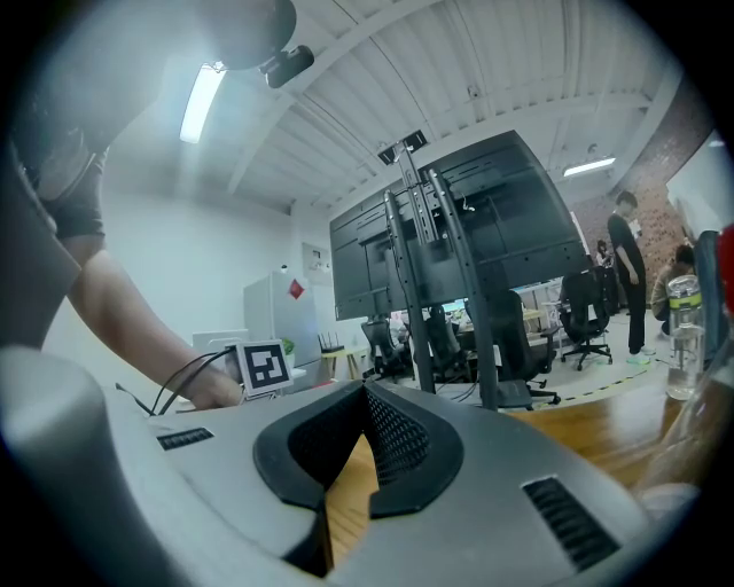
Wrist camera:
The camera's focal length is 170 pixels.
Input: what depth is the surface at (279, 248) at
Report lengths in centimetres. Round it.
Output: Estimated at 218 cm.
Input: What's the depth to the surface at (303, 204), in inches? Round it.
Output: Close to 96 in.
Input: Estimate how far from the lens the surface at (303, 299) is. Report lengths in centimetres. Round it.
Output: Around 167 cm.
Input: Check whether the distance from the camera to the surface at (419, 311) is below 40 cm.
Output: No
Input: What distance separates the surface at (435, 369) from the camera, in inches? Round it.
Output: Close to 68 in.
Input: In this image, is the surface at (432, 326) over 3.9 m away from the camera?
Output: No
